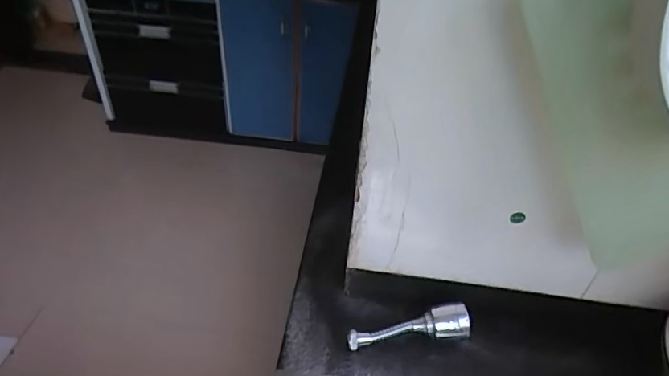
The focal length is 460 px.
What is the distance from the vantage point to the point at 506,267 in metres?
0.55

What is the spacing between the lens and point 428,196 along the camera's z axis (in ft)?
1.68

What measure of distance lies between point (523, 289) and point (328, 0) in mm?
1141

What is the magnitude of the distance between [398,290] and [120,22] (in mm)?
1573

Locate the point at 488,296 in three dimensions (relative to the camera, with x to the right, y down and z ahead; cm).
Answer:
(19.9, 14.1, 59.0)

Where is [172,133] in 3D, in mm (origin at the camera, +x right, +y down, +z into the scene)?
(-722, -242, 2028)

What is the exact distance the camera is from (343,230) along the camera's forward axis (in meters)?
0.69

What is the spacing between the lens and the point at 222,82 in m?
1.83

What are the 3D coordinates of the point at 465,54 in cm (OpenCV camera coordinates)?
(11.2, -11.4, 38.7)

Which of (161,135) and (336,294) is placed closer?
(336,294)

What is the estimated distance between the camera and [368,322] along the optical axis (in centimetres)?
58.6

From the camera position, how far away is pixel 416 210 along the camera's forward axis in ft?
1.73

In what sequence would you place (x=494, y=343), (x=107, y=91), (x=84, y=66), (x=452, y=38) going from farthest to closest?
(x=84, y=66) > (x=107, y=91) > (x=494, y=343) > (x=452, y=38)

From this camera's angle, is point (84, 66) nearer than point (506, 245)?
No

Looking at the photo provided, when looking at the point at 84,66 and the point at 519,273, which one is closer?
the point at 519,273

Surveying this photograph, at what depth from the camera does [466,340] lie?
584 mm

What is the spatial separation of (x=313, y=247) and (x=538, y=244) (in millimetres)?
314

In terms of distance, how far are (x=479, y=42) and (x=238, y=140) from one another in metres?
1.73

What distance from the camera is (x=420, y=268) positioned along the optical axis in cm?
57.6

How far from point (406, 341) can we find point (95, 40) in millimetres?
1755

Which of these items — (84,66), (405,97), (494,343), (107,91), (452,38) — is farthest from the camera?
(84,66)

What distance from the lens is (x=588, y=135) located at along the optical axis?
39.1 centimetres

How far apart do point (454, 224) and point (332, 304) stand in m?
0.20
